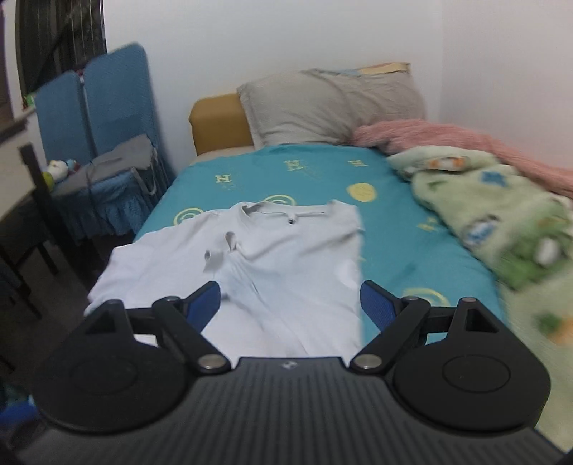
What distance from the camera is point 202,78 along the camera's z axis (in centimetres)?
95.7

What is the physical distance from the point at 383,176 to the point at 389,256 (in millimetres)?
302

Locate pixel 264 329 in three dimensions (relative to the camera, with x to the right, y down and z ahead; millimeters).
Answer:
(-33, 135, 310)

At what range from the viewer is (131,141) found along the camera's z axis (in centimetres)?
100.0

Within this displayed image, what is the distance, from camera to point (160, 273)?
1.349 ft

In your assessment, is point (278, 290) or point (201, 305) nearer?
point (201, 305)

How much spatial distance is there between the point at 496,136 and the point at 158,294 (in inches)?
41.77

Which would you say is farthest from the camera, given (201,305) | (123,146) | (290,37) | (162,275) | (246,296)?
(123,146)

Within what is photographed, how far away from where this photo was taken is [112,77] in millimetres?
865

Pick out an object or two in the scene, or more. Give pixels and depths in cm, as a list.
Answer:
- tan headboard cushion [215,122]: 92.8 cm
- grey pillow [330,104]: 83.8 cm
- shirt [287,250]: 44.1 cm

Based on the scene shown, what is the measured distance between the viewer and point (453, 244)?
17.39 inches

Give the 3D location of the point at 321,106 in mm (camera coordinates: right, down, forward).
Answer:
(104, -385, 838)

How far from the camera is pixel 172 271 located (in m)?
0.415

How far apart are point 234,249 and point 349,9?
1021 mm

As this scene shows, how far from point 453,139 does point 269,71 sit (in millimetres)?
744

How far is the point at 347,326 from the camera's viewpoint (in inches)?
11.85

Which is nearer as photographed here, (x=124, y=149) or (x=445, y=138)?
(x=445, y=138)

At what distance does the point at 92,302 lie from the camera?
362 millimetres
